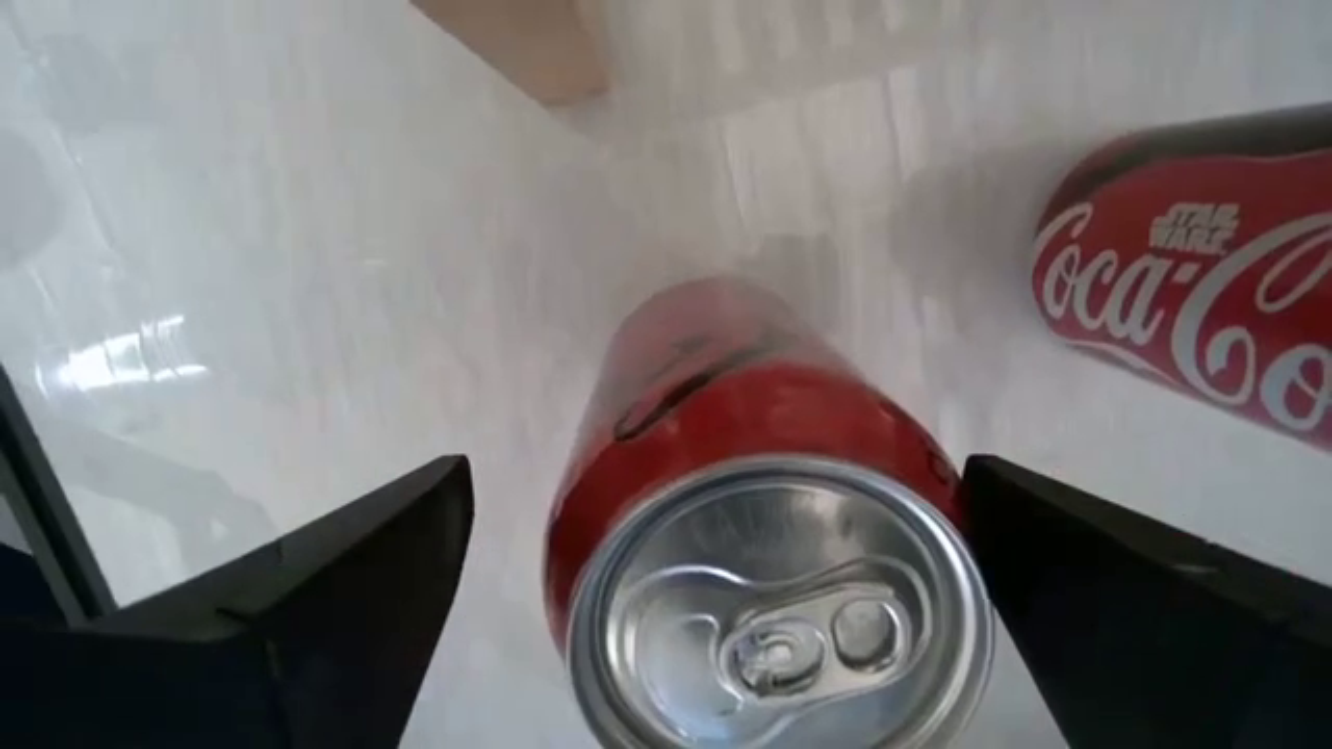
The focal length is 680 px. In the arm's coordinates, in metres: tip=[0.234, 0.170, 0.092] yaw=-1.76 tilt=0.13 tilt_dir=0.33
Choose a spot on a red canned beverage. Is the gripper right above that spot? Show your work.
Red canned beverage: at (771, 610)
Where the gripper would land: (729, 486)
Error right in the picture ≈ 0.004 m
Error up in the picture ≈ -0.007 m
Picture right, in the arm's axes = (cos(yaw), sin(yaw)) = (cos(-1.76), sin(-1.76)) = (-0.188, -0.982)
Picture up, in the arm's axes = (-sin(yaw), cos(yaw)) = (0.982, -0.188)
Move = error right · picture right + error up · picture up = 0.004 · (-0.188, -0.982) + (-0.007) · (0.982, -0.188) = (-0.008, -0.003) m
Goal = tip + move = (0.234, 0.170) + (-0.008, -0.003) = (0.226, 0.167) m
Distance to move = √((-0.008)² + (-0.003)²) = 0.009 m
Lined up (within 0.02 m)? 0.009 < 0.02, so yes
